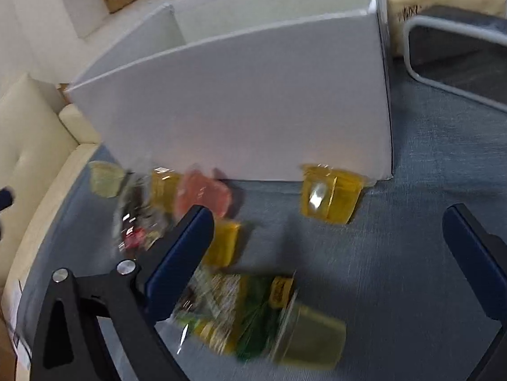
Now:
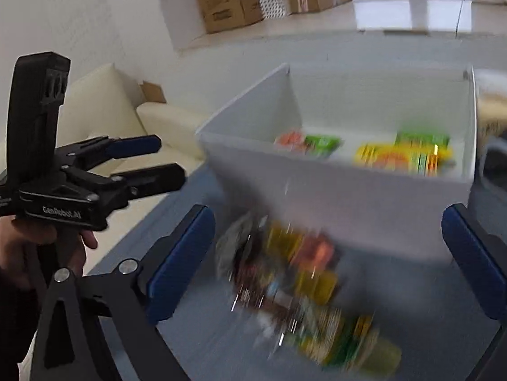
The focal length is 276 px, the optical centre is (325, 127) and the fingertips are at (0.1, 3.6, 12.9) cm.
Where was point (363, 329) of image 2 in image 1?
[282, 296]
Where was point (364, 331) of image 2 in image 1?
[285, 299]
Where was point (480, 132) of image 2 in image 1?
[395, 17]
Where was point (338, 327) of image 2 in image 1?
[239, 302]
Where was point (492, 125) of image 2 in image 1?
[409, 8]
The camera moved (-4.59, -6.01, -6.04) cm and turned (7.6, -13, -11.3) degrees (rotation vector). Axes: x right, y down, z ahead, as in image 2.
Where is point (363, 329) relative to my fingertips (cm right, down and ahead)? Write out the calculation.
Match in image 1: (282, 296)
Lens distortion: too large to triangulate
Depth by eye ≈ 18.2 cm
Right of the camera ≈ 3.1 cm
Down from the camera ≈ 16.6 cm
From the fingertips = (right, down, depth) - fingertips = (3.1, 16.6, 18.2) - (0.1, 3.6, 12.9) = (3.0, 13.0, 5.3) cm
Would the fingertips close on that exact spot? no
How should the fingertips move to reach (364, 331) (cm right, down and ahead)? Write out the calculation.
Match in image 1: (285, 299)
Lens distortion: too large to triangulate
Depth by eye ≈ 17.9 cm
Right of the camera ≈ 3.2 cm
Down from the camera ≈ 16.6 cm
From the fingertips = (right, down, depth) - fingertips = (3.2, 16.6, 17.9) - (0.1, 3.6, 12.9) = (3.1, 13.0, 5.0) cm
Would the fingertips close on that exact spot? no
